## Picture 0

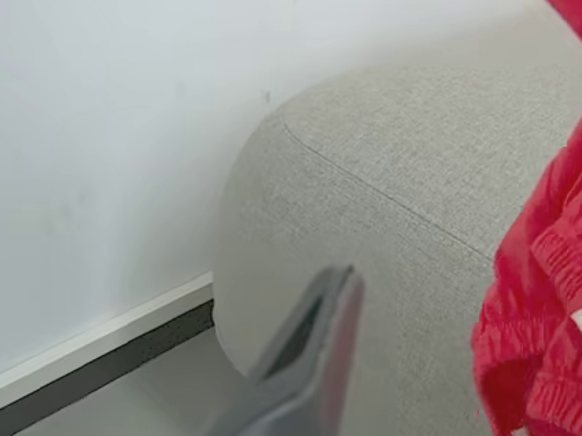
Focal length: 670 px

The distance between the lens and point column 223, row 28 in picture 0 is 62.0 cm.
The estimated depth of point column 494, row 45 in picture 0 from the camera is 58.5 cm.
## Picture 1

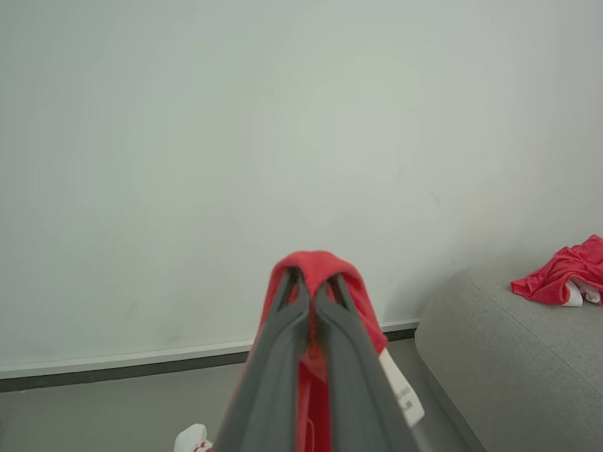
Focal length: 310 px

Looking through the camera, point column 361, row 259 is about 71.4 cm away.
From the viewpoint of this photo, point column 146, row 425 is 59.2 cm away.
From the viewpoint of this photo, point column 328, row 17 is 48.1 cm away.
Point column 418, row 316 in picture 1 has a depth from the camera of 86.8 cm.
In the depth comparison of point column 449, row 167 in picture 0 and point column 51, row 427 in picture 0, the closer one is point column 449, row 167 in picture 0.
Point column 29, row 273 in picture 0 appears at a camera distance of 61.6 cm.
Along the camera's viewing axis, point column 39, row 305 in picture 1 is 55.9 cm out.
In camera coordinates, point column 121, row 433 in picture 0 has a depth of 68.4 cm.
